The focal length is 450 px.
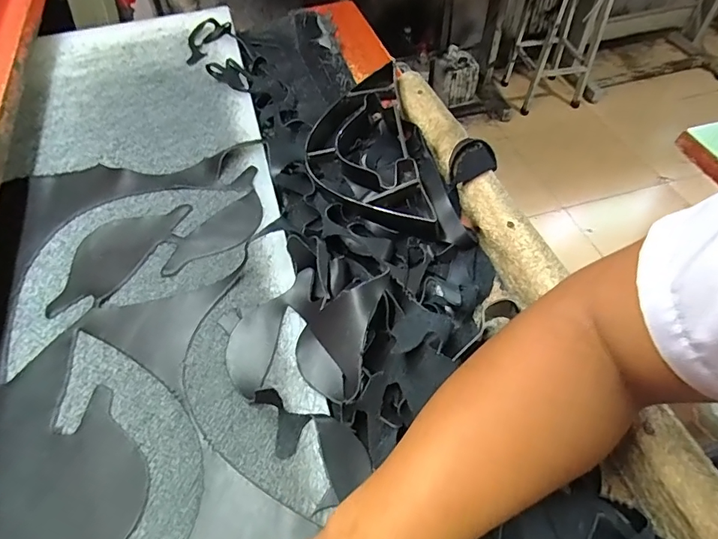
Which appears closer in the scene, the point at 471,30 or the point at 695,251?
the point at 695,251

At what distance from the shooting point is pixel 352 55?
673 mm

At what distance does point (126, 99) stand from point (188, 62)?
0.354 ft

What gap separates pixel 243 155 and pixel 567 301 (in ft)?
1.285

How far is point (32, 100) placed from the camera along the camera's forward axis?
59.4 cm

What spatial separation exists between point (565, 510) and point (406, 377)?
0.460ft

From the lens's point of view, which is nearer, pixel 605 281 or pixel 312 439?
pixel 605 281

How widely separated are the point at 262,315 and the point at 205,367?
0.064m

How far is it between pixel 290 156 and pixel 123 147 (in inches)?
7.80

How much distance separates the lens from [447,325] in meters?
0.368

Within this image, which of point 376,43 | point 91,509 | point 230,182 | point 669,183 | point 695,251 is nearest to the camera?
point 695,251

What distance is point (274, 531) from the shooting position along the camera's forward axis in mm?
298

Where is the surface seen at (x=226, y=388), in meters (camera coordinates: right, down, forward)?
(-0.105, 0.094, 0.359)

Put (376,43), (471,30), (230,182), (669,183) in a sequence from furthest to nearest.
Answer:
(471,30) → (669,183) → (376,43) → (230,182)

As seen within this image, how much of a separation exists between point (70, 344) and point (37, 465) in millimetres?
100

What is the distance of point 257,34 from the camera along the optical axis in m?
0.728

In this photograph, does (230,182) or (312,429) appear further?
(230,182)

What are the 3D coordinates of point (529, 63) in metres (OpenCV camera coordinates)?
(0.868, -1.049, 2.309)

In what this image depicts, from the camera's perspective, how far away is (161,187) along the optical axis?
19.53 inches

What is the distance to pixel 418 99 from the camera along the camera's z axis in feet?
1.831

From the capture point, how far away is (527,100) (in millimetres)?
2207

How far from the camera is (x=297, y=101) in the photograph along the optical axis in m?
0.637

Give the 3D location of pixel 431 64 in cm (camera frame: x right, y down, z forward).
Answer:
(32.2, -91.8, 202.8)
